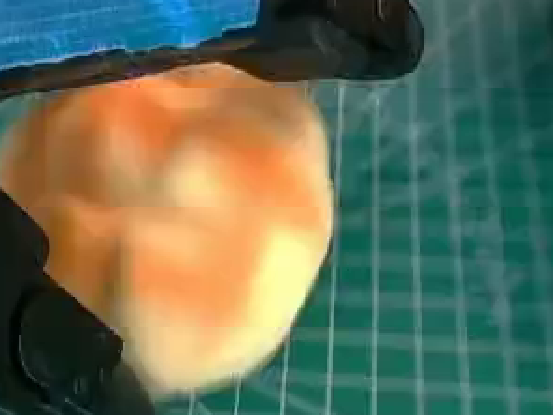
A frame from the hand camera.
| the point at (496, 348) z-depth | 15.8 cm |
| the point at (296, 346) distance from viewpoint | 15.9 cm |
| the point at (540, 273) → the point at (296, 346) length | 5.7 cm |
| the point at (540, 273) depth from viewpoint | 16.7 cm |
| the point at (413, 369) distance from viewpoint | 15.6 cm |
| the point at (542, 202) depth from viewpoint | 17.6 cm |
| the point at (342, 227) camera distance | 17.3 cm |
